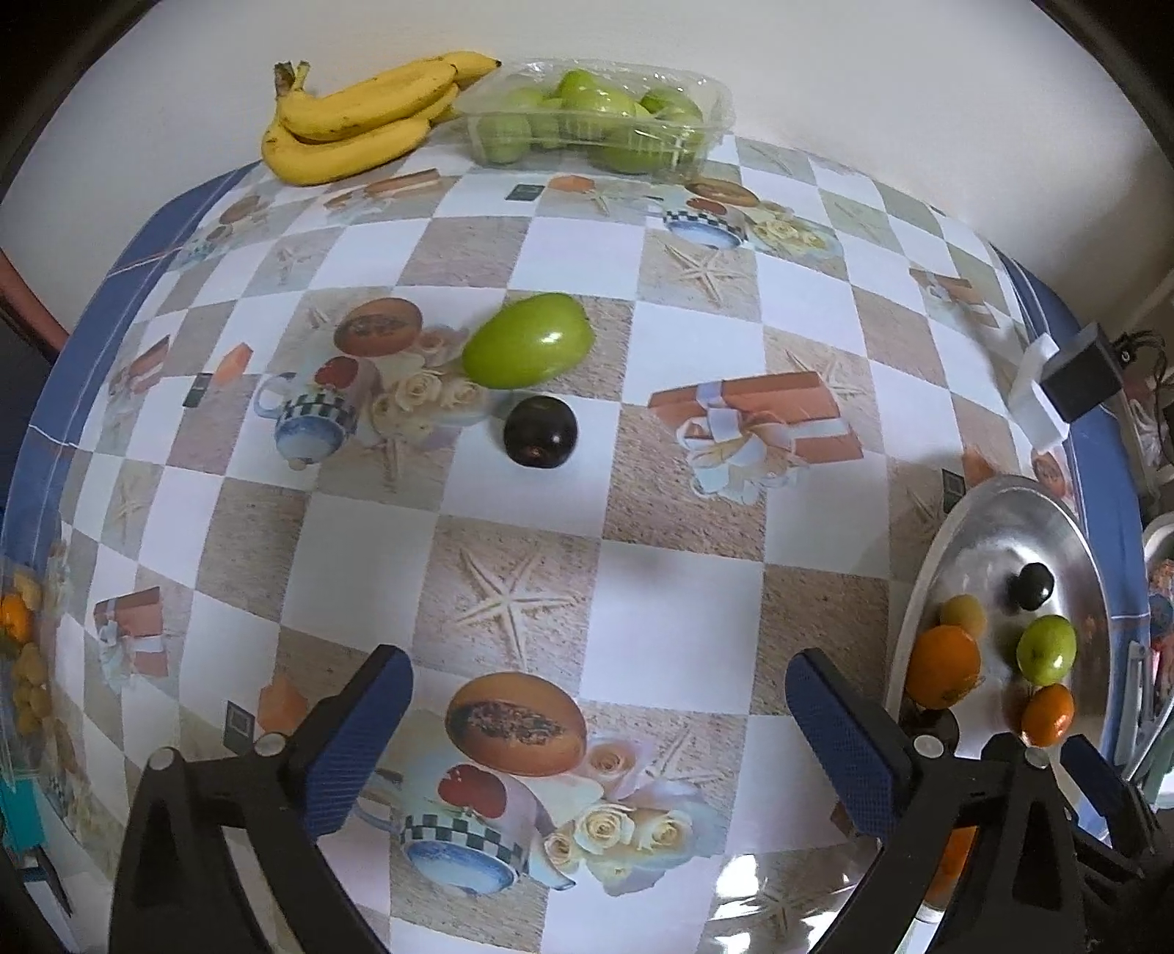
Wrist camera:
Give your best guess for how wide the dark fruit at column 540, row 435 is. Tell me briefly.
roughly 27 millimeters

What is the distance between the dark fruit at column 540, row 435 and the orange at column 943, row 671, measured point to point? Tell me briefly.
About 185 millimeters apart.

